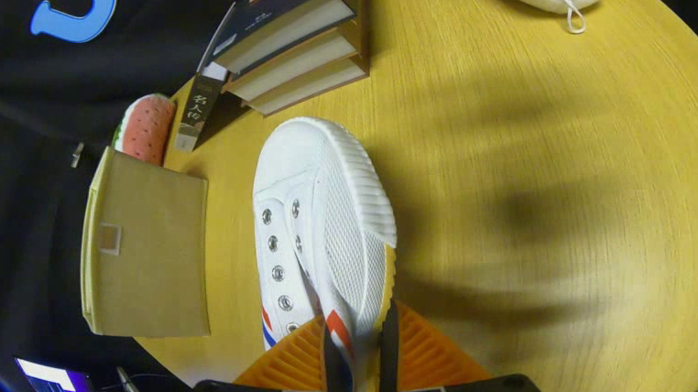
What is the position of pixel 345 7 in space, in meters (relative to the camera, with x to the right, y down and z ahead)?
(-0.005, -0.181, 0.205)

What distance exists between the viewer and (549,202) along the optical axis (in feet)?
0.559

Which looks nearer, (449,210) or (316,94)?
(449,210)

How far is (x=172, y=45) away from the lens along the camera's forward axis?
62.5cm

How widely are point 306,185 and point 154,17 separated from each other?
804 mm

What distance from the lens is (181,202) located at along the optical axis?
0.388 metres

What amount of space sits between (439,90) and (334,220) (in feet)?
0.619

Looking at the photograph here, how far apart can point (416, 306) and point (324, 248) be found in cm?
12.5

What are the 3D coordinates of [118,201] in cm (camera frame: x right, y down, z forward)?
(-29.4, 0.9, 30.1)

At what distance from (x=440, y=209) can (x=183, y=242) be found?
347 mm

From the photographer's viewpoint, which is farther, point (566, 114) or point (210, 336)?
point (210, 336)

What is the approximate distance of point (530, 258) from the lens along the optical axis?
17.0 cm

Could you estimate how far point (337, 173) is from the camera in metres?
0.135

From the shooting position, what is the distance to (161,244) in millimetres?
344

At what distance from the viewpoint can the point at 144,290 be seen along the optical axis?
303mm

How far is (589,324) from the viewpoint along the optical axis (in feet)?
0.428

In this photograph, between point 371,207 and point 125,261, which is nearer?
point 371,207
